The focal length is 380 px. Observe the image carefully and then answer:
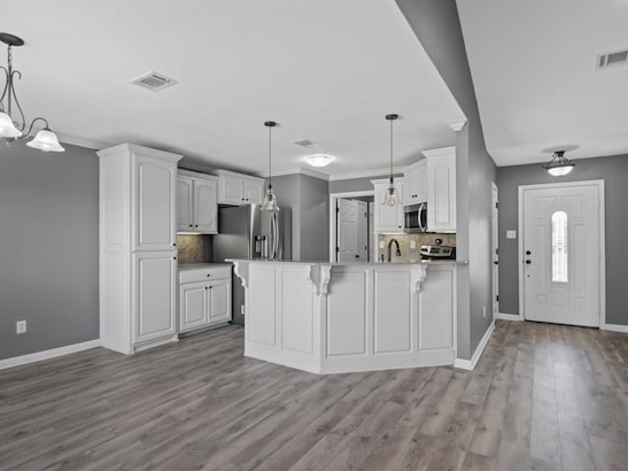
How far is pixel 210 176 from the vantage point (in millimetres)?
5438

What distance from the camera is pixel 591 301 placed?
5450mm

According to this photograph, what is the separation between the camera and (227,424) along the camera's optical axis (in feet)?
8.36

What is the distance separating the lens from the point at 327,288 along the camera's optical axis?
3.56m

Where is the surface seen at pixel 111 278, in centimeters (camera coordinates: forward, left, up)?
(430, 233, -49)

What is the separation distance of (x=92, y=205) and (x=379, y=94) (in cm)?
346

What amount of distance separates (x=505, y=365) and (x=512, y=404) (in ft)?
3.27

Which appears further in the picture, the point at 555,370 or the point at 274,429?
the point at 555,370

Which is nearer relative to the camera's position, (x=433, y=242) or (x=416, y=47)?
(x=416, y=47)

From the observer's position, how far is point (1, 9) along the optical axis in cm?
188

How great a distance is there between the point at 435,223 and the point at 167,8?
3394mm

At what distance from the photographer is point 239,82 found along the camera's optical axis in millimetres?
2758

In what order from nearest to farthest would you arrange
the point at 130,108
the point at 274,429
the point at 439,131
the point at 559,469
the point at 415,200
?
the point at 559,469 → the point at 274,429 → the point at 130,108 → the point at 439,131 → the point at 415,200

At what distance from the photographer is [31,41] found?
2176 mm

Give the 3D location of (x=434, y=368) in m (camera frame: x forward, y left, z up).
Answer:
(3.70, -1.17, -1.29)

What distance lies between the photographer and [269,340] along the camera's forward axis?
12.7 feet

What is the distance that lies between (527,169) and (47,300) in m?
6.65

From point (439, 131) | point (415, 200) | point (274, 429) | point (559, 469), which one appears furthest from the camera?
point (415, 200)

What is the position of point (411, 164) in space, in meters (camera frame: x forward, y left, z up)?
(5.13, -1.32, 0.96)

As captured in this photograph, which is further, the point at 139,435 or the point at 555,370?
the point at 555,370

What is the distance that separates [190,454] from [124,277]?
8.39 feet

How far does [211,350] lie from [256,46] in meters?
3.26

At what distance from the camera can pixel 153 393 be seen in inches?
121
